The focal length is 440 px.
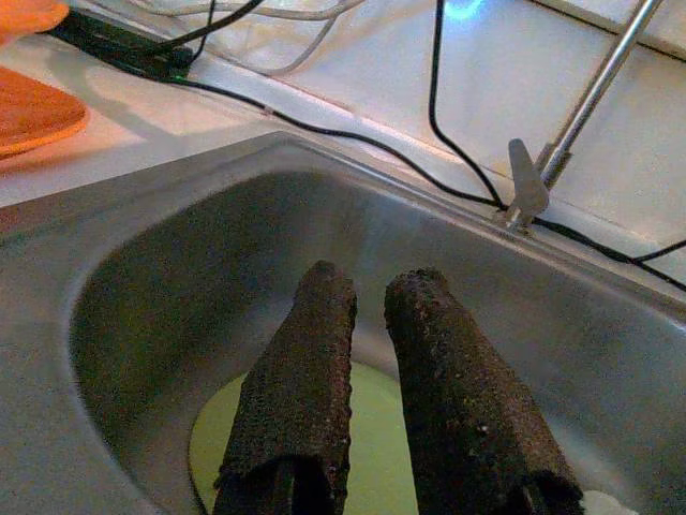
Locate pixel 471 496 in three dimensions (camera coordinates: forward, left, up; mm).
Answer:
(56, -17, -32)

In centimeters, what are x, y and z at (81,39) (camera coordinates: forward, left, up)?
(42.8, 26.4, 21.8)

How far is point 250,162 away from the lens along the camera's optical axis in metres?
0.337

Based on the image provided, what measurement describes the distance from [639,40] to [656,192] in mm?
157

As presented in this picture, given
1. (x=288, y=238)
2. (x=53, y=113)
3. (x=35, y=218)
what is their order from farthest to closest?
(x=288, y=238)
(x=53, y=113)
(x=35, y=218)

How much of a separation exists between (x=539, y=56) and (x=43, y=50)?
47.2cm

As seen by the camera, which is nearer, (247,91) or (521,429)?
(521,429)

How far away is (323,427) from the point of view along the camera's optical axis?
5.7cm

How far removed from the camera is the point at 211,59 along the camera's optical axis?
479mm

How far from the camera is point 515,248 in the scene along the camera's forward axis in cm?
40.3

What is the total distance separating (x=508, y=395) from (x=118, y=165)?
0.250 metres

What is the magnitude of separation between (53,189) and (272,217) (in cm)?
17.6

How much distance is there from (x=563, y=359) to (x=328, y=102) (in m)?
0.370

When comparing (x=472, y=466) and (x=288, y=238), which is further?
(x=288, y=238)

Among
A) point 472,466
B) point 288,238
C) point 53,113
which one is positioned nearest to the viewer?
point 472,466

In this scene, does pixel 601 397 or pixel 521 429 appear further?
pixel 601 397

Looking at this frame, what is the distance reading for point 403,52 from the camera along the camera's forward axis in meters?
0.447

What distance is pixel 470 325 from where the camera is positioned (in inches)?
3.08

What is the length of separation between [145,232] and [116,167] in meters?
0.067

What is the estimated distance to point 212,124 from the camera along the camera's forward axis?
15.12 inches

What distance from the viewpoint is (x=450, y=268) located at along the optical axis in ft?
1.373

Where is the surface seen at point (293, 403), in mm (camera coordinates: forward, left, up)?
(61, 7, -21)

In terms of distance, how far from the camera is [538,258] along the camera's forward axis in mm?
402
